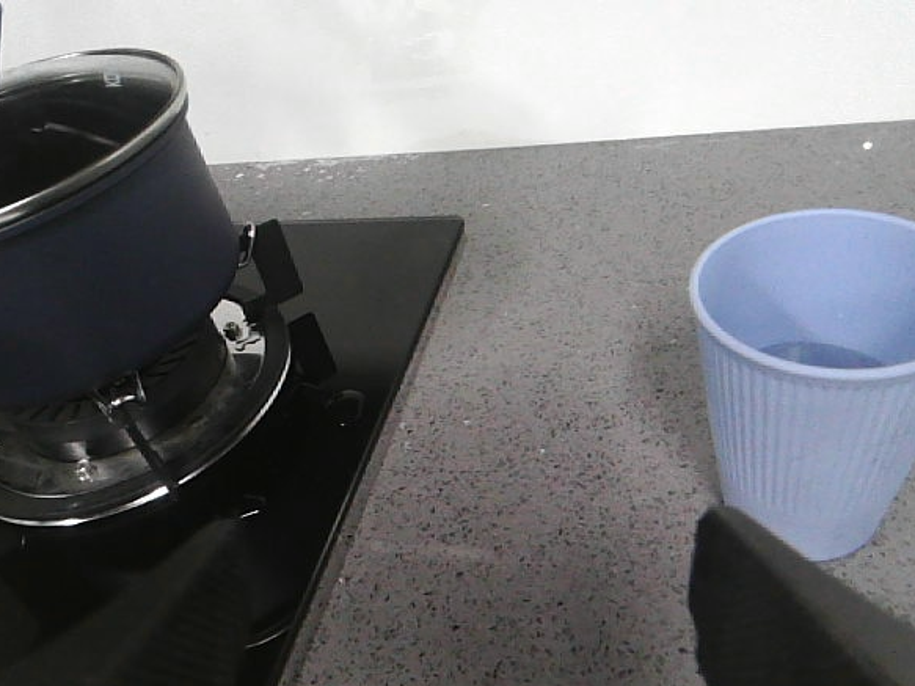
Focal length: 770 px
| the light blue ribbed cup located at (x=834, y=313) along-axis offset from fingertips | 17 centimeters |
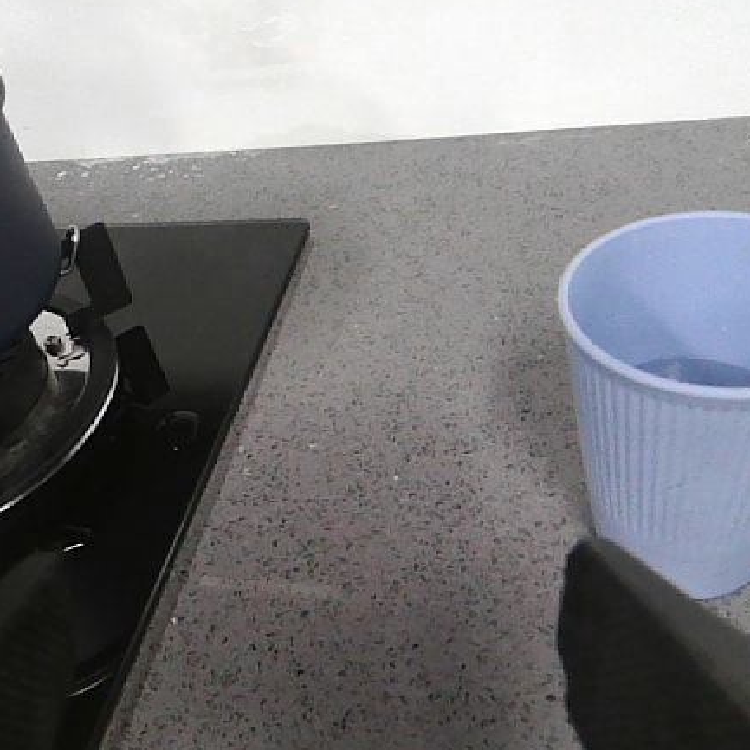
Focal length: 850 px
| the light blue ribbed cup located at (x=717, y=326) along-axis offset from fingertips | 17 centimeters |
